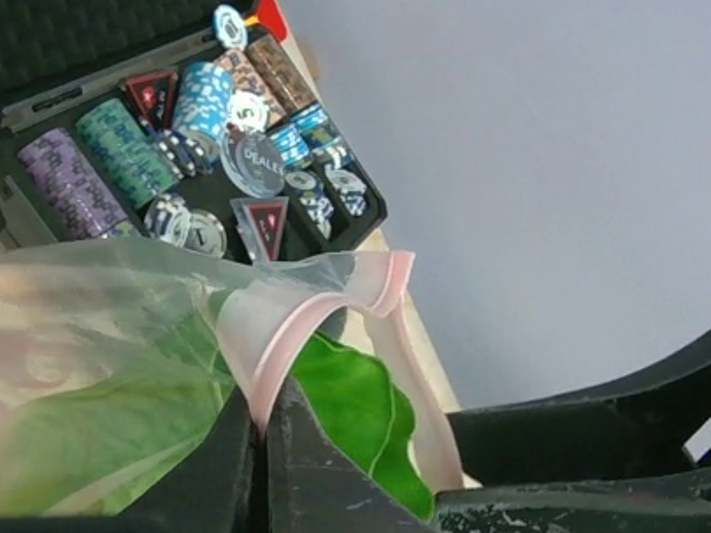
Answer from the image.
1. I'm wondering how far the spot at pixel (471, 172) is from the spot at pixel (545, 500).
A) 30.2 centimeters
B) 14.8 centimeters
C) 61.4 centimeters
C
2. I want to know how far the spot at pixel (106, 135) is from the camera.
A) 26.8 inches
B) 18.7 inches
B
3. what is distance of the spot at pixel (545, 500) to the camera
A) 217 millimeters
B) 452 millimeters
A
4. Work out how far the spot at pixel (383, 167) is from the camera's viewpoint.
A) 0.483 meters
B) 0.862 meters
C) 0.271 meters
B
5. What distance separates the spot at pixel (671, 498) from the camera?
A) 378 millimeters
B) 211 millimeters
B
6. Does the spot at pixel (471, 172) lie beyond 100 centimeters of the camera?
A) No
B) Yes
A
